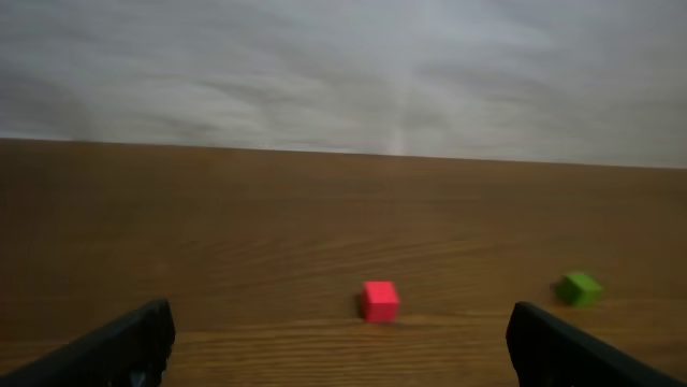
For my lab report, what is the width of the red cube seen at 380,297?

Something like 3.1 cm.

Distance of the green cube seen at 578,289 from the lens?

Around 36.7 cm.

